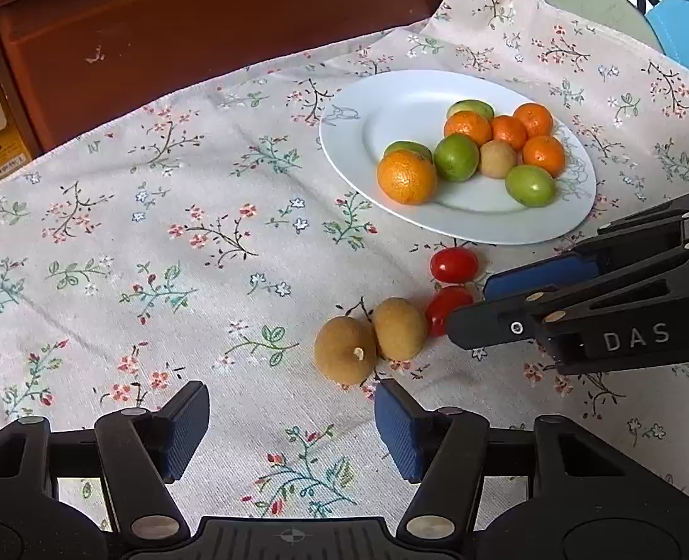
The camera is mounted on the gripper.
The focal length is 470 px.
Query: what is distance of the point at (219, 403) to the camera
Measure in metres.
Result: 0.203 metres
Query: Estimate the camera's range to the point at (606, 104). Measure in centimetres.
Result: 37.9 centimetres
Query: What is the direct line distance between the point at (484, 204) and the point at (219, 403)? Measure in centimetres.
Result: 19.9 centimetres
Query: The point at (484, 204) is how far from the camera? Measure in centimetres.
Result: 28.9 centimetres
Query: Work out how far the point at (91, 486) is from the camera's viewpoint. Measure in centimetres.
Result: 17.0 centimetres
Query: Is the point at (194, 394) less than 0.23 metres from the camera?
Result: yes
